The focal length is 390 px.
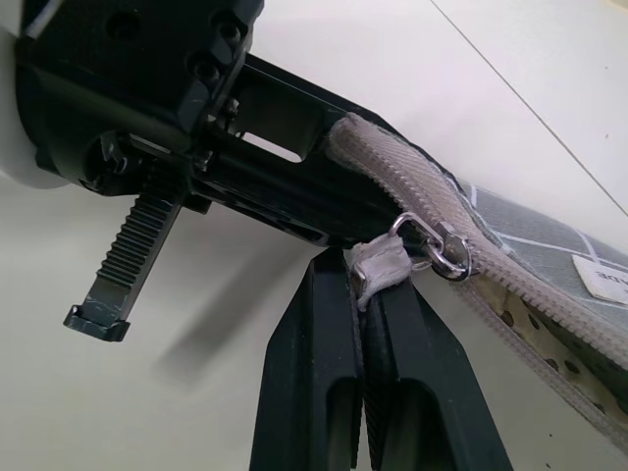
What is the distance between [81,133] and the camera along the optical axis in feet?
0.251

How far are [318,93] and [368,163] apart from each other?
0.068 feet

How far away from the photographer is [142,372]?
124mm

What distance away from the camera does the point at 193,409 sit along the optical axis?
0.123 meters

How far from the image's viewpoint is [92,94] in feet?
0.225

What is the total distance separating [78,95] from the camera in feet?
0.228

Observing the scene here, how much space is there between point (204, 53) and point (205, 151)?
0.021m

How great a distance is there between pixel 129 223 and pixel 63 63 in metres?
0.037

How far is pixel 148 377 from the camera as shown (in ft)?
0.407

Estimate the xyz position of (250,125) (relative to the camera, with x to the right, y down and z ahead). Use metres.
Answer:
(-0.015, -0.028, 0.100)

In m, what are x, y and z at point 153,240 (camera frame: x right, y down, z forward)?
(-0.037, 0.001, 0.093)

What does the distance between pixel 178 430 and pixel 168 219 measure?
2.73 inches

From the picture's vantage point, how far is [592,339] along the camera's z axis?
6.8 cm

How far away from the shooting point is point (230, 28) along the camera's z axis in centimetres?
7.3

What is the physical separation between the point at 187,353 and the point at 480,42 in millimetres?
278

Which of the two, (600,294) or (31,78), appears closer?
(31,78)

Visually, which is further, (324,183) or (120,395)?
(120,395)

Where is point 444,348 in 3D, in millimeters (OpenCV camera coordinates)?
(22, 19, 64)

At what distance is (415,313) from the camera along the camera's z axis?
6.8 cm

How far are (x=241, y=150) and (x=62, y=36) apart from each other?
0.124 feet

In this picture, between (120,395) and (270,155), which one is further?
(120,395)
